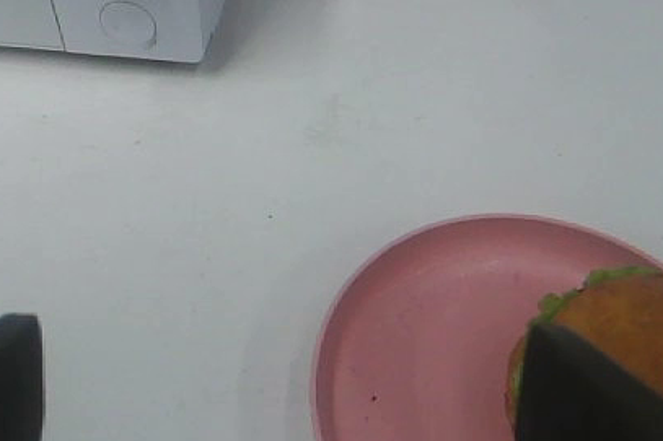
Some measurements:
### Set the gripper width for the button @ <129, 23>: how wide is it?
roughly 35 millimetres

### hey which is further back, the round pink plate or the button @ <129, 23>
the button

